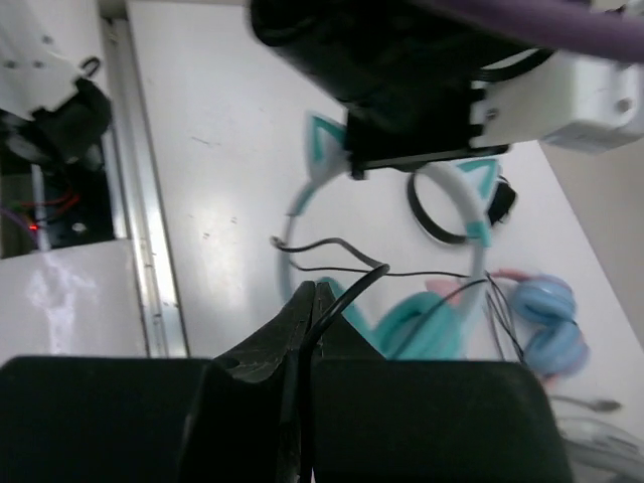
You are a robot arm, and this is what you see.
Let me know the depth of the point at <283, 103>. Round it.
62 cm.
the depth at the point at <615, 395>? Round it.
60 cm.
Tell me the distance from the camera to the point at <222, 194>. Round it.
53 cm.
Distance, the point at <118, 168> to the point at <49, 170>? Round it.
7 cm.
hey which is further back, the point at <118, 168> or the point at <414, 327>
The point at <118, 168>.
Please report the distance between the lens and the point at <217, 288>. Round it.
48 cm.
